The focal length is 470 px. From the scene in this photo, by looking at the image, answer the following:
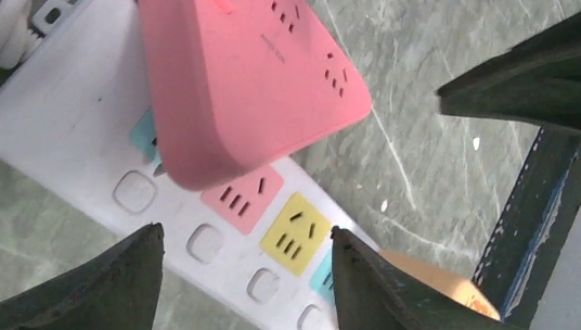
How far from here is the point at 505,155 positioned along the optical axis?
0.403 metres

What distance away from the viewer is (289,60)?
205 mm

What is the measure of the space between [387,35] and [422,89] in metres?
0.050

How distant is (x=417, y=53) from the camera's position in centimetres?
32.3

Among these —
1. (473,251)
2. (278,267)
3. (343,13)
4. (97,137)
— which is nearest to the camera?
(97,137)

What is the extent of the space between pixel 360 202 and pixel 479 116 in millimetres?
143

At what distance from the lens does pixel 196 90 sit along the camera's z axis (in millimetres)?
158

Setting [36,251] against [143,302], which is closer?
[143,302]

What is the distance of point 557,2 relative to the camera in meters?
0.417

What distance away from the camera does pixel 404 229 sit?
1.114 ft

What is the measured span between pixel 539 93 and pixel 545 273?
36.8 cm

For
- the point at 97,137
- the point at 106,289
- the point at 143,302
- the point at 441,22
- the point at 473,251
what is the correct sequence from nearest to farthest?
the point at 106,289, the point at 143,302, the point at 97,137, the point at 441,22, the point at 473,251

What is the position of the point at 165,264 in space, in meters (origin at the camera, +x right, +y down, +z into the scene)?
(-0.056, 0.044, 0.204)

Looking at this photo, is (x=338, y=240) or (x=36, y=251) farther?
(x=36, y=251)

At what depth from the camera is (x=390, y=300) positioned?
0.088 m

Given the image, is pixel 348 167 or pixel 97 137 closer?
pixel 97 137

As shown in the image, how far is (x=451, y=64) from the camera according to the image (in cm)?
34.5

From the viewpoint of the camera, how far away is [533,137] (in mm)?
424

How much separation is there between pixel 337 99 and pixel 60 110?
0.414ft

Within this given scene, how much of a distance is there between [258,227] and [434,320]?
15.6 centimetres

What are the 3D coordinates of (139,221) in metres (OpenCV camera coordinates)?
(-0.064, 0.024, 0.194)

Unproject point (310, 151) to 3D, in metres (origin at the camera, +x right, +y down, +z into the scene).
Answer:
(0.012, -0.008, 0.281)

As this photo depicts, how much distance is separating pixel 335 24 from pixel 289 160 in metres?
0.095
